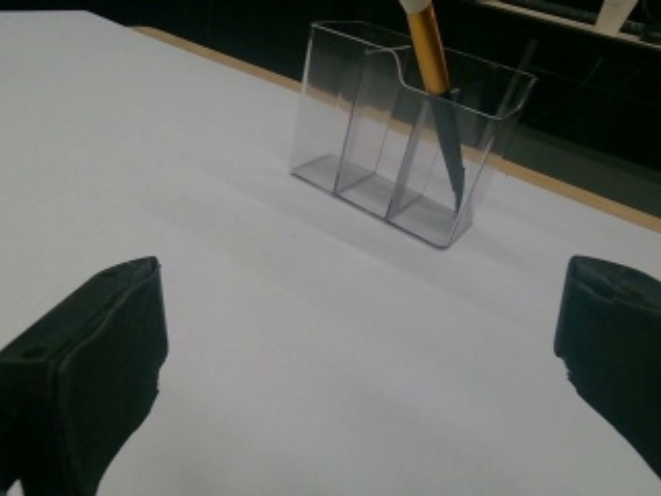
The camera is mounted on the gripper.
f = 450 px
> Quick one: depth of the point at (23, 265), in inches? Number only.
7.9
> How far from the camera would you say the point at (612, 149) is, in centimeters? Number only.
157.9
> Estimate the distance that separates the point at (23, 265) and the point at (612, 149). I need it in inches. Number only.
71.3
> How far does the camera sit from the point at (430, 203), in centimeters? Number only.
27.3
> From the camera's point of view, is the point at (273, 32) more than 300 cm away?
No.
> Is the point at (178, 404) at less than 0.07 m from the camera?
No.
